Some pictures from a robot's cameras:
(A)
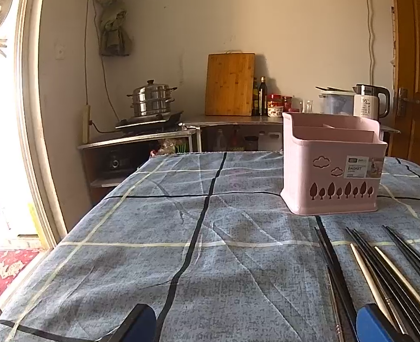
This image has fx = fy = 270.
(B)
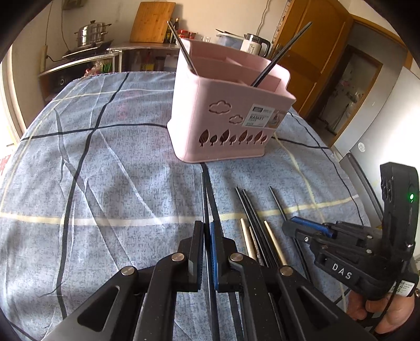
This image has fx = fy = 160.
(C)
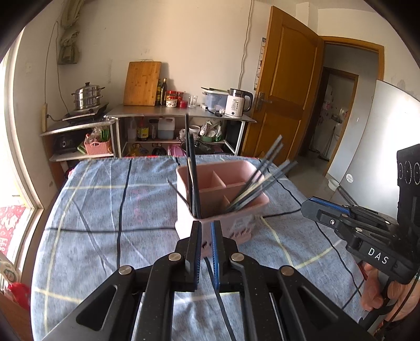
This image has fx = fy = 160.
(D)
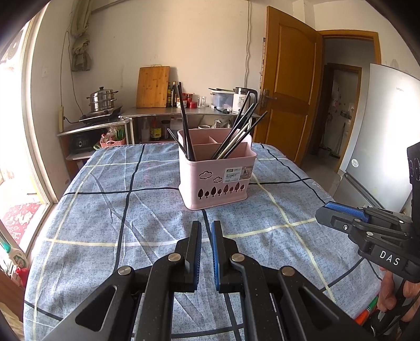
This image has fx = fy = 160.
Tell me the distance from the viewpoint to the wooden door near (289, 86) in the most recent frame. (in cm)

approximately 134.3 centimeters

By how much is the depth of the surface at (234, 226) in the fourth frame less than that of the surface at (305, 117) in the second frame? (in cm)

127.6 centimeters

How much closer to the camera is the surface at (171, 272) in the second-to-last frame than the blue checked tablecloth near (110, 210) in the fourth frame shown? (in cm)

22.2 centimeters

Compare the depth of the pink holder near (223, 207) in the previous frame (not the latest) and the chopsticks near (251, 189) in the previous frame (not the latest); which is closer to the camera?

the chopsticks

